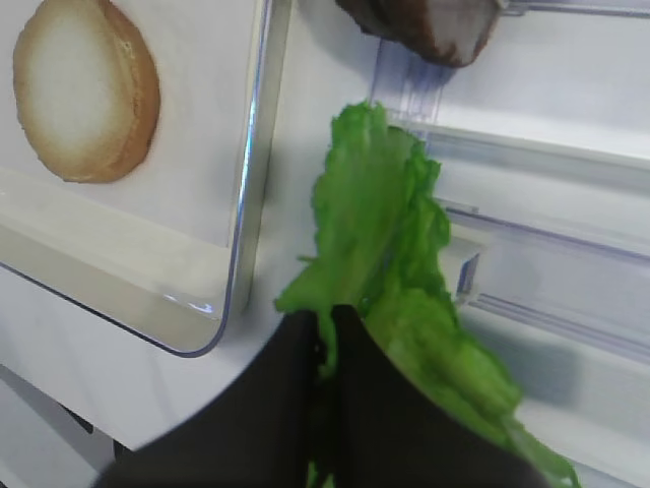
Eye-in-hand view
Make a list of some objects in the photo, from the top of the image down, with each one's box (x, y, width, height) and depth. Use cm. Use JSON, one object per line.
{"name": "bread bun", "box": [13, 0, 147, 183], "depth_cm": 24.6}
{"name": "white tray", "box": [0, 0, 288, 355], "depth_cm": 26.2}
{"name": "brown food piece", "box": [336, 0, 166, 67], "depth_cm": 12.2}
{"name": "clear plastic container", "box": [447, 205, 203, 159], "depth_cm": 16.7}

